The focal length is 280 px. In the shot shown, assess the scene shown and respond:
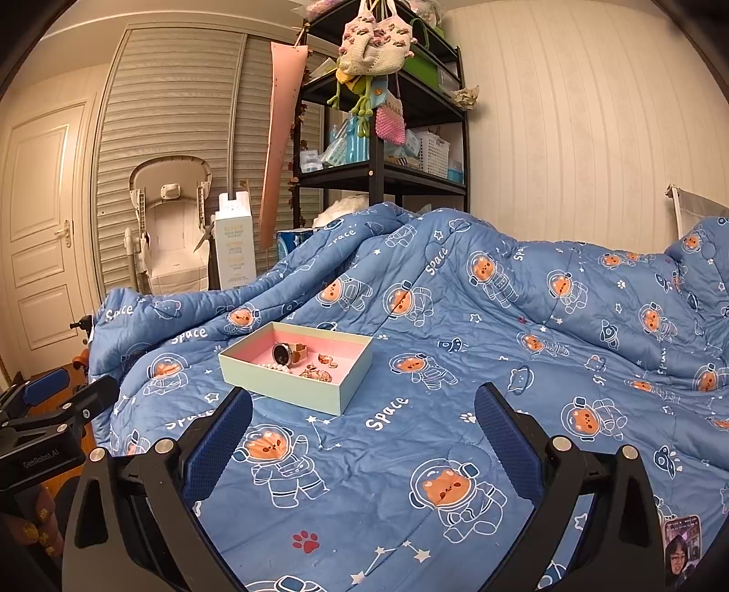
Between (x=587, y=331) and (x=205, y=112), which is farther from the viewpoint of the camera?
(x=205, y=112)

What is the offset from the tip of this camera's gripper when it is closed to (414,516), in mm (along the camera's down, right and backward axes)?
(147, 43, -63)

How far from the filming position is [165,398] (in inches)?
12.08

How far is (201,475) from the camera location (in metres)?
0.06

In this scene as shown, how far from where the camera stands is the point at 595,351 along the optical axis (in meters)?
0.42

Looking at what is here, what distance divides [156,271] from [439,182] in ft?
4.64

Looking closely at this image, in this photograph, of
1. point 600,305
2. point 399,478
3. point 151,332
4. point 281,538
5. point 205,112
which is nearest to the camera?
point 281,538

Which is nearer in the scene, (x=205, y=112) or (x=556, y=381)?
(x=556, y=381)

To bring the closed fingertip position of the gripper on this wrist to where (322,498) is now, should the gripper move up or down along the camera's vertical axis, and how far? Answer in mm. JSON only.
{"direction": "down", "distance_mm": 137}

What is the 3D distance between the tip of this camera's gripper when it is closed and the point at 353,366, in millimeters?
238

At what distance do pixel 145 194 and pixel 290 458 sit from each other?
4.866 ft

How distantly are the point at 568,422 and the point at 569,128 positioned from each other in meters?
1.40

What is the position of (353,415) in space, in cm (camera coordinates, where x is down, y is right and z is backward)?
(13.7, -1.4, -33.3)

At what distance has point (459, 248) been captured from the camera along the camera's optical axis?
575 mm

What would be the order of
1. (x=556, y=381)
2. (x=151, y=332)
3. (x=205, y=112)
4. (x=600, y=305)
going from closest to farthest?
(x=556, y=381) → (x=151, y=332) → (x=600, y=305) → (x=205, y=112)

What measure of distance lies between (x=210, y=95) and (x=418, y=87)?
4.135 feet

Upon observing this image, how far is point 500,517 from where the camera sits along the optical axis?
6.95 inches

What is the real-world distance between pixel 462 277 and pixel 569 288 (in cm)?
24.8

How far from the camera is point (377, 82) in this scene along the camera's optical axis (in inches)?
26.90

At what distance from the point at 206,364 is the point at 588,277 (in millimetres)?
783

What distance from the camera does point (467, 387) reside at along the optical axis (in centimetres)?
38.0

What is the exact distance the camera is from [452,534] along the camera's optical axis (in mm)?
168

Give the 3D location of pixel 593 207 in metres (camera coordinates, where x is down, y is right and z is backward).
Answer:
(-0.469, 1.086, -0.927)

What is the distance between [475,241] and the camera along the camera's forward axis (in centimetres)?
57.0

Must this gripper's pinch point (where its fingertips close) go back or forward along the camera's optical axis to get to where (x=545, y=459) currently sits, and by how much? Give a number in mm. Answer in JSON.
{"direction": "back", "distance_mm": 71}

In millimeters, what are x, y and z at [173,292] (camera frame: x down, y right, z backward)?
(-72, -924, -1129)

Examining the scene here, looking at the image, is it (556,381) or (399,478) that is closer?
(399,478)
